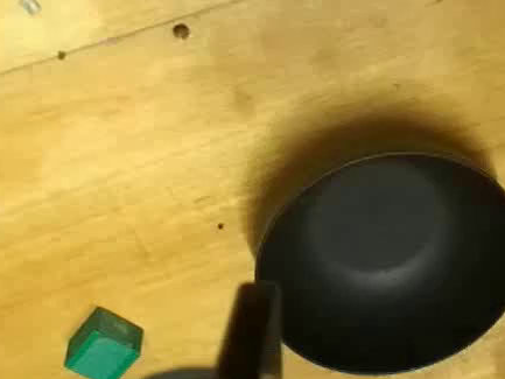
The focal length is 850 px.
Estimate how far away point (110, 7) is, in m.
0.476
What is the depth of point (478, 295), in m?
0.595
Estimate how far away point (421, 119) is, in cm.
54.4
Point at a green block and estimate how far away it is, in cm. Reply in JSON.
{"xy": [107, 338], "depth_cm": 58.1}
